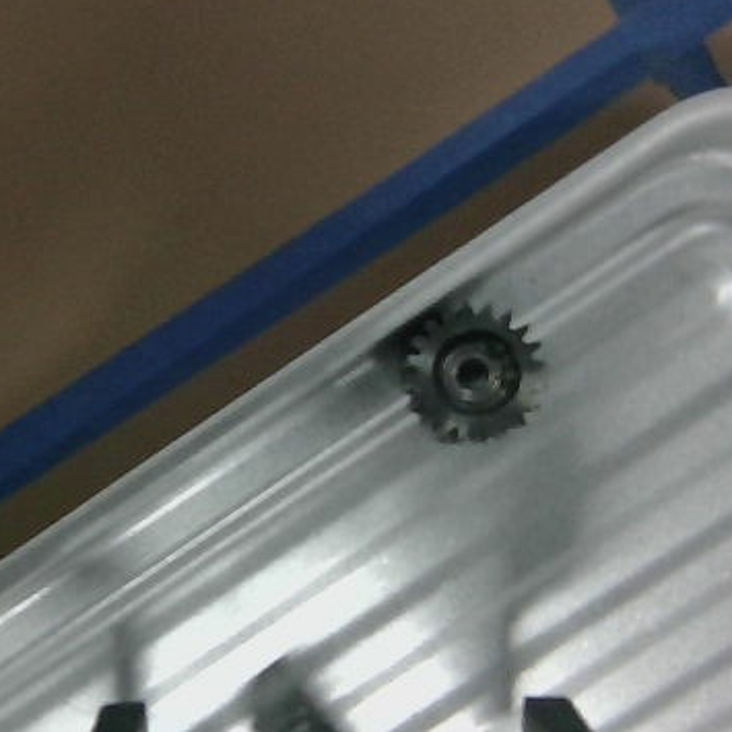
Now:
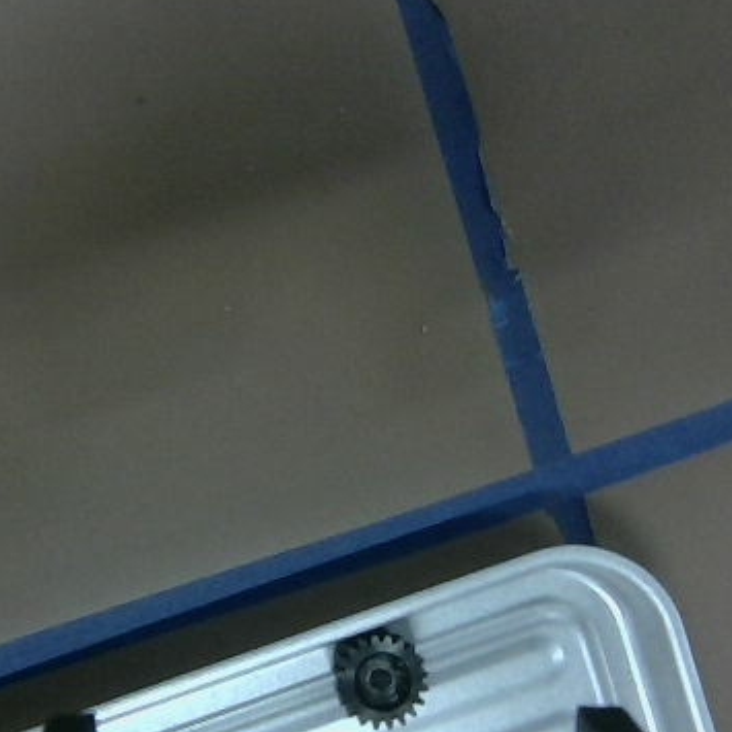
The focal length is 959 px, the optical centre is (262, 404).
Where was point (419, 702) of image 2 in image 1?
[540, 386]
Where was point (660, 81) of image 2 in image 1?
out of view
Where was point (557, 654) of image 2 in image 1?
[725, 285]
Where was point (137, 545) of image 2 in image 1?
[79, 288]
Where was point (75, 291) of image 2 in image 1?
out of view
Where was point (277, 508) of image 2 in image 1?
[262, 181]
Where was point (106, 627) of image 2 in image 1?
[70, 415]
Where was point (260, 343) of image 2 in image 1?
out of view
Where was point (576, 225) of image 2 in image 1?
out of view
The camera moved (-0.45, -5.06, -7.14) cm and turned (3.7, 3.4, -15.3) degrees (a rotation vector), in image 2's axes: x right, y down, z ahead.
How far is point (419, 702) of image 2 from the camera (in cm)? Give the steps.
In image 1: (540, 386)
Lens distortion: small
With the camera's turn undone = (540, 386) rotated by (-3.7, -3.4, 15.3) degrees = (468, 513)
Disparity in y = 513 − 702 = -189 px
Pixels from centre = 513 − 404 = 109 px
Depth = (focal length × move down − pixels from centre × move ahead) / disparity = (959 × (-5.06) − 109 × (-7.14)) / (-189) = (-4852.54 − (-778.26)) / (-189) = -4074.28 / (-189) = 21.6 cm
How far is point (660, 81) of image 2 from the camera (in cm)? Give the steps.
In image 1: out of view, so can't triangulate
Depth by eye ≈ 22.7 cm
